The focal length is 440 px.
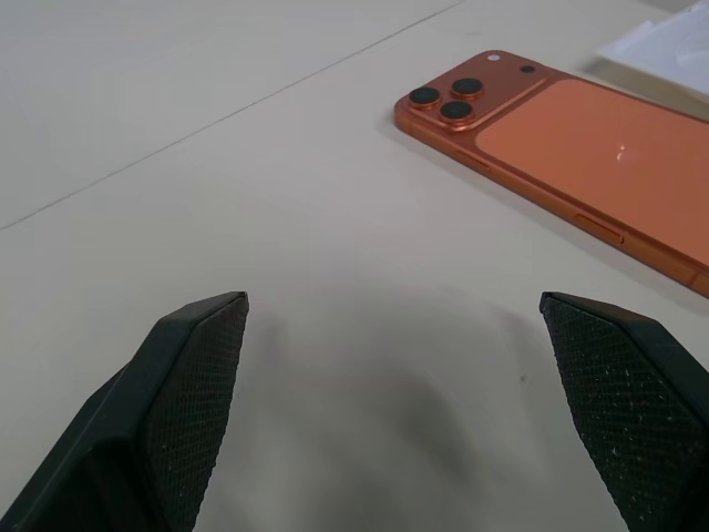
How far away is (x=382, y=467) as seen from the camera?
0.104 metres

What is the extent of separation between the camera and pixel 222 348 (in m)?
0.085

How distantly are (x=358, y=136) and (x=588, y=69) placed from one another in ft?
0.402

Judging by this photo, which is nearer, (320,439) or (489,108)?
(320,439)

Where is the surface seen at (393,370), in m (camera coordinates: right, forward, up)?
(0.011, 0.119, -0.028)

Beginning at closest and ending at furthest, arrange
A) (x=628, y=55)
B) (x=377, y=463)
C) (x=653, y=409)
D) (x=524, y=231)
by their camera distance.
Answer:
(x=653, y=409), (x=377, y=463), (x=524, y=231), (x=628, y=55)

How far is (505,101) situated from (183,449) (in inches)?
7.36

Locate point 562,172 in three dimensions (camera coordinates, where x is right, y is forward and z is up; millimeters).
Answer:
(77, 161, 35)

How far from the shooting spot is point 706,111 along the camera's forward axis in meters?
0.186

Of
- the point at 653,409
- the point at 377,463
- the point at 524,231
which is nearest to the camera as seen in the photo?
the point at 653,409

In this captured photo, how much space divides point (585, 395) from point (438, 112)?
5.62 inches

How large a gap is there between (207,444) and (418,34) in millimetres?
258

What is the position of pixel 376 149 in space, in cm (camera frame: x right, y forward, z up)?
(0.9, 19.4, 5.3)

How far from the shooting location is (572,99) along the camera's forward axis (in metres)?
0.189

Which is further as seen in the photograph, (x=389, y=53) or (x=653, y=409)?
(x=389, y=53)

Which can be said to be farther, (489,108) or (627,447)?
(489,108)

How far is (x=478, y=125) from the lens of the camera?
7.27 inches

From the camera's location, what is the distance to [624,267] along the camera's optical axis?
138 millimetres

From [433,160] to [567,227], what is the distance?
6.2 cm

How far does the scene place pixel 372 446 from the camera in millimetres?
107

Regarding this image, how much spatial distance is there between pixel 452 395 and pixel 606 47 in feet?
0.703

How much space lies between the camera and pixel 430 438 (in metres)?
0.108

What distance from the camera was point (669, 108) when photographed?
190mm
